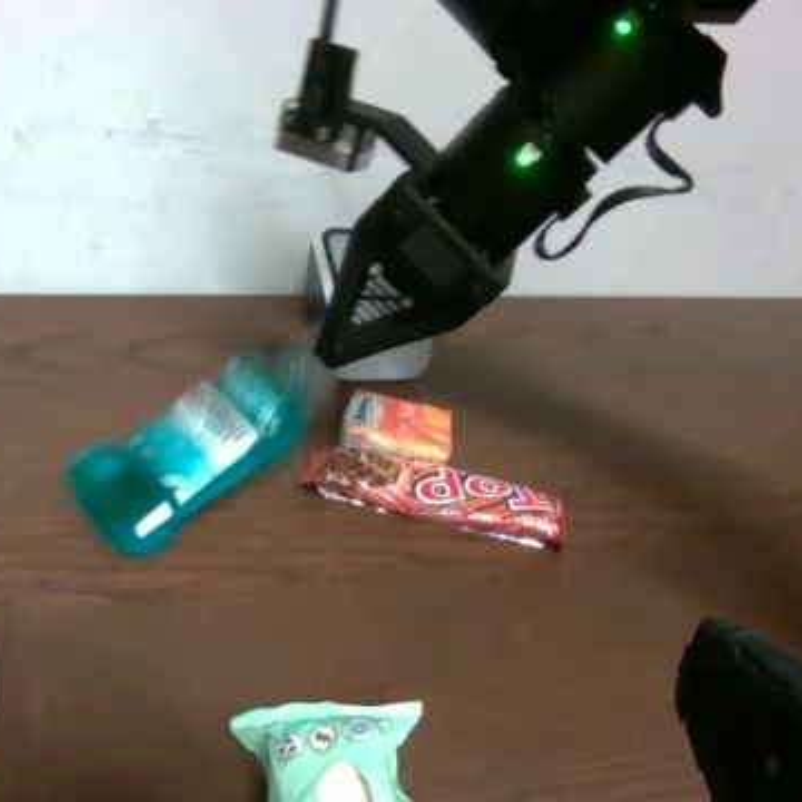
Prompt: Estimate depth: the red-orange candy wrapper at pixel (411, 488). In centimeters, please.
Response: 46.9 centimeters

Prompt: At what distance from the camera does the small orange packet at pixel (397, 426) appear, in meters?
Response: 0.511 meters

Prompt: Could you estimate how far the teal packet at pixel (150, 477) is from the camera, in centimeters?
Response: 40.7 centimeters

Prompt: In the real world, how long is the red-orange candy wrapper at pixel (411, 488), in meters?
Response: 0.168 meters

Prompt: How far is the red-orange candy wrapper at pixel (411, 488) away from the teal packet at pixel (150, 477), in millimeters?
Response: 166 millimeters

